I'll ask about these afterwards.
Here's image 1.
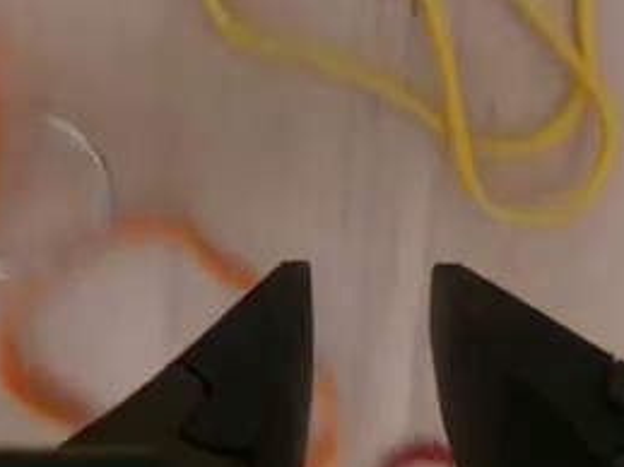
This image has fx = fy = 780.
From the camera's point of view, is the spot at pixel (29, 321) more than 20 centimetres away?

No.

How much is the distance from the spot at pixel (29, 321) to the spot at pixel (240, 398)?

About 7.7 centimetres.

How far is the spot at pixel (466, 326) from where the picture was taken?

Depth: 8.8 centimetres.

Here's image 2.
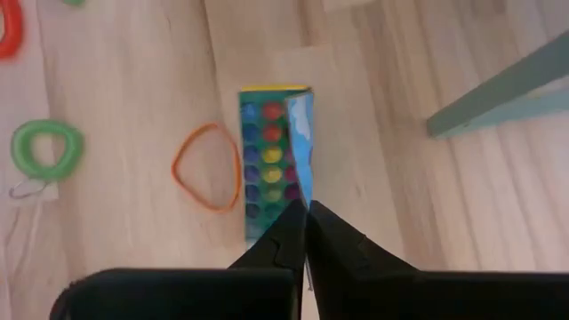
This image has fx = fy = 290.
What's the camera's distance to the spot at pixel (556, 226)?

20.6 centimetres.

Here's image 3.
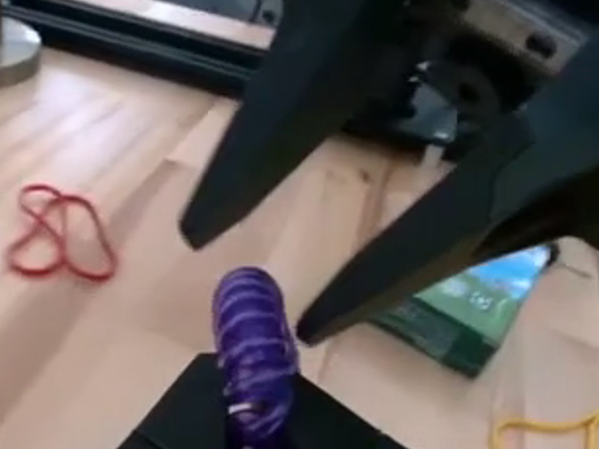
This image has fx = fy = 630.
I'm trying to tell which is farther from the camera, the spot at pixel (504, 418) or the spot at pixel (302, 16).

I'd go with the spot at pixel (504, 418).

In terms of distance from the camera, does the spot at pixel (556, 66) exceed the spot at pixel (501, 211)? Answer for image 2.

No.

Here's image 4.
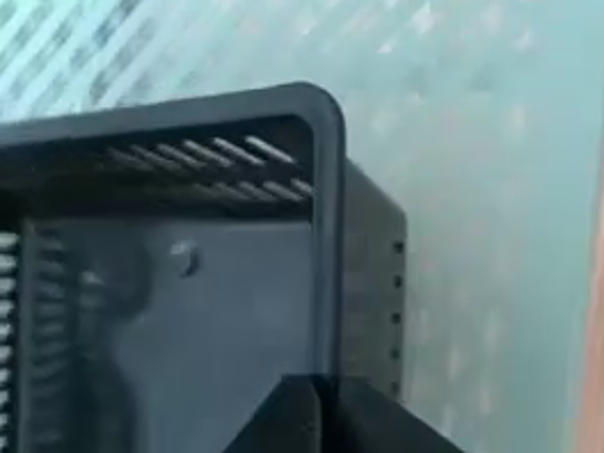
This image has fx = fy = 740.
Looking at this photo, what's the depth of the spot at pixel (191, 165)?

It's roughly 14.8 centimetres from the lens.

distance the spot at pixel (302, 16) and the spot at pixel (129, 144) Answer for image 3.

The distance is about 32.0 centimetres.

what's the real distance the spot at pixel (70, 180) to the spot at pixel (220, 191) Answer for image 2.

I get 11.8 centimetres.

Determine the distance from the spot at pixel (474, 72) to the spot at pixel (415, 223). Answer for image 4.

3.8 centimetres

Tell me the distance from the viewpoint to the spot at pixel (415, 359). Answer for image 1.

I'd estimate 14.9 centimetres.

